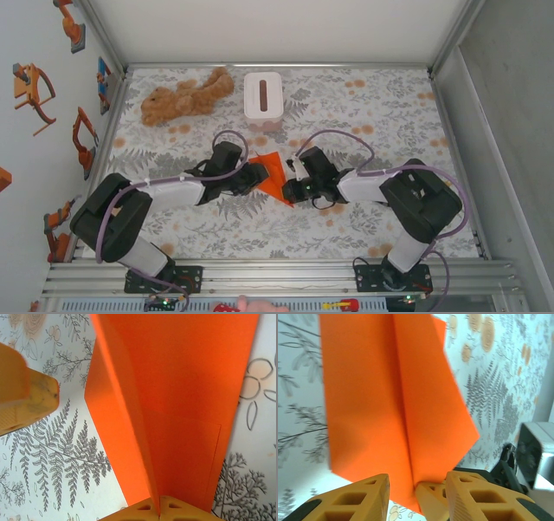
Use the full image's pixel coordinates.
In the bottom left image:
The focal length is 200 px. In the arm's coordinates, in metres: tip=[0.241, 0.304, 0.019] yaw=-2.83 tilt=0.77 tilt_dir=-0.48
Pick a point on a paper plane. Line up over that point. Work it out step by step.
Paper plane: at (183, 389)
Going straight down, the gripper lands at: (165, 504)
Gap right in the picture ≈ 0.012 m
Gap up in the picture ≈ 0.055 m
Picture right, in the arm's axes = (cos(yaw), sin(yaw)) = (cos(-2.83), sin(-2.83)) = (-0.952, -0.307)
Picture up, in the arm's axes = (-sin(yaw), cos(yaw)) = (0.307, -0.952)
Move = gap right × picture right + gap up × picture up = 0.012 × (-0.952, -0.307) + 0.055 × (0.307, -0.952) = (0.005, -0.056) m
Goal = tip + move = (0.241, 0.304) + (0.005, -0.056) = (0.246, 0.248) m
Distance to move = √(0.005² + (-0.056)²) = 0.056 m
Lined up before moving (within 0.02 m)? 0.056 ≥ 0.02, so no
